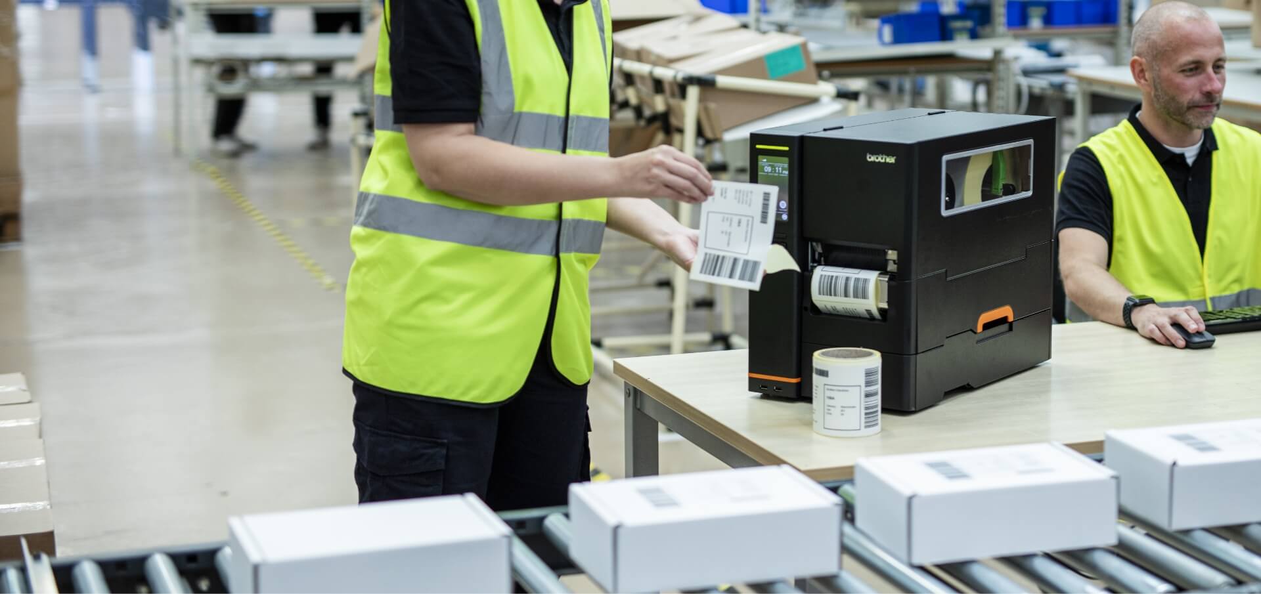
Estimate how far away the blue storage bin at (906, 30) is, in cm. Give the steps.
Edges: (878, 29), (941, 26)
Physical size ≈ 28.4 cm
Apparent size = √((941 − 878)² + (29 − 26)²) = 63 px
Focal length ≈ 1410 px
Distance = focal length × physical size ÷ apparent size = 1410 × 28.4 ÷ 63 = 635.6 cm
